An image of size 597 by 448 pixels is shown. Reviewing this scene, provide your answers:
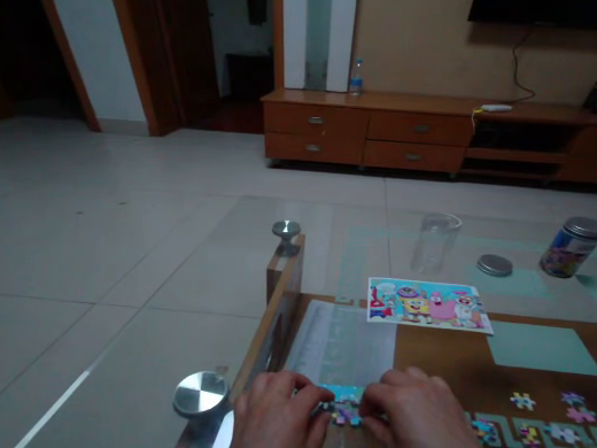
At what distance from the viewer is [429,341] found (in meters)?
0.962

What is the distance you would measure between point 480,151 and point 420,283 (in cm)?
138.1

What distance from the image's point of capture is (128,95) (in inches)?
84.02

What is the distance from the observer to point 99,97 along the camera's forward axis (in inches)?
84.23

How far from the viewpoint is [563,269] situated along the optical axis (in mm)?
511

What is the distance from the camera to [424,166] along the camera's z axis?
1.697 metres

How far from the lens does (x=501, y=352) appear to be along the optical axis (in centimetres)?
40.6

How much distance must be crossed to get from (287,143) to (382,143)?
17.67 inches

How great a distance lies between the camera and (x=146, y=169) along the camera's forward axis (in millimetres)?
1890

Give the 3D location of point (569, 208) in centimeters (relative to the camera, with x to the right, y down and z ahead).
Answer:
(126.2, -9.7, 153.0)

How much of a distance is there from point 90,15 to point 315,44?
1.123 metres

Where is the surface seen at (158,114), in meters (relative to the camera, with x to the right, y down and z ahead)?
(-0.826, -0.878, 2.233)

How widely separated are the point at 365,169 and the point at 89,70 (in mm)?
1631

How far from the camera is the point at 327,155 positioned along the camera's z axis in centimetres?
170.0

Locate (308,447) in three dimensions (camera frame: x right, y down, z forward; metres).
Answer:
(0.009, 0.222, 0.279)

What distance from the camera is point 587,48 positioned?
1463mm

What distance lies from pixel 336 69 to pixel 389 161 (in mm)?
650
